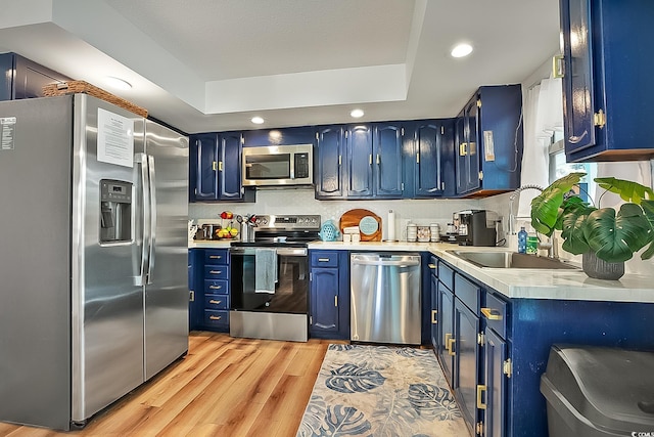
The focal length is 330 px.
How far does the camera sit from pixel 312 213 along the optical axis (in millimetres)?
3840

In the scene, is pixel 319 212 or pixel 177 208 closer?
pixel 177 208

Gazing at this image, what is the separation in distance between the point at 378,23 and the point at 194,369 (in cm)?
286

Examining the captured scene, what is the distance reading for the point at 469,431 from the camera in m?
1.72

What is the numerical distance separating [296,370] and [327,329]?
69 centimetres

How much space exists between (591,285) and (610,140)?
488 millimetres

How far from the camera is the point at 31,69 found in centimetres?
215

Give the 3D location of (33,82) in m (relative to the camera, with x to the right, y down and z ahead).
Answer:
(-1.91, -0.88, 2.17)

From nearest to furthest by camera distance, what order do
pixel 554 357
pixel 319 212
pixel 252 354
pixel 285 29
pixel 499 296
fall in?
pixel 554 357 < pixel 499 296 < pixel 285 29 < pixel 252 354 < pixel 319 212

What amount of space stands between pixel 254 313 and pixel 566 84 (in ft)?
9.58

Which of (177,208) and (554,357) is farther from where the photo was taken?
(177,208)

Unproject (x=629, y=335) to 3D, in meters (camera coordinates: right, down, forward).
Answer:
(1.00, 0.38, 1.10)

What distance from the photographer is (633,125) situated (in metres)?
1.12

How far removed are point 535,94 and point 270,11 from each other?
1844mm

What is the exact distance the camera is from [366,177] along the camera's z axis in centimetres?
349

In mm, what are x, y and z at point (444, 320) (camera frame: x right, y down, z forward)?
(820, 716, 2338)

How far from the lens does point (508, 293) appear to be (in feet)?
3.76

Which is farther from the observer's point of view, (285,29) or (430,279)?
(430,279)

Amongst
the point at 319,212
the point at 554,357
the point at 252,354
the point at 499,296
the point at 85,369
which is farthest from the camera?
the point at 319,212

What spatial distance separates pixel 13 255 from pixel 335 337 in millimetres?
2426

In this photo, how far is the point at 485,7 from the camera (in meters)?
1.61

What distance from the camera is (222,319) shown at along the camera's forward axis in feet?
11.0

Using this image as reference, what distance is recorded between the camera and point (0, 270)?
1.85 meters
